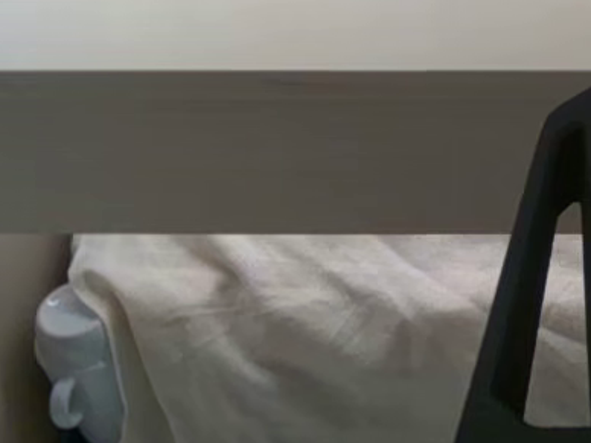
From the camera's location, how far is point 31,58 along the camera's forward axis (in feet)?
1.401

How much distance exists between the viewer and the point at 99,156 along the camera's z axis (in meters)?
0.450

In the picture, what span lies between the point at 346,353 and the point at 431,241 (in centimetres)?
10.2

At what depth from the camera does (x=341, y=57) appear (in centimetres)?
39.8

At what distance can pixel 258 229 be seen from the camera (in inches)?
18.59

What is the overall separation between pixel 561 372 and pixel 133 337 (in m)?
0.307

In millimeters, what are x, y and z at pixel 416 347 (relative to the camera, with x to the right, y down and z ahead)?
(88, 91, 719)

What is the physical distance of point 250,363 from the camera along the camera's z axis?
756 mm

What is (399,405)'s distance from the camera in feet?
2.439

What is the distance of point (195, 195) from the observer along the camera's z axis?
1.508 ft

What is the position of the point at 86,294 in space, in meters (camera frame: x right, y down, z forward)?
(-0.143, 0.051, 0.763)

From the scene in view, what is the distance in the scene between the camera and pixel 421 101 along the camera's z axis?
39.4cm

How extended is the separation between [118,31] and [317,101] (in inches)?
3.59

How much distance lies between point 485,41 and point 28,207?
0.737 ft

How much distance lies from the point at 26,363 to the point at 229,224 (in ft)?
1.239

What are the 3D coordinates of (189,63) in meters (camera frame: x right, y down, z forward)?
(-0.040, -0.063, 0.409)

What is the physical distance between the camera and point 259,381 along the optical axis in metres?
0.757
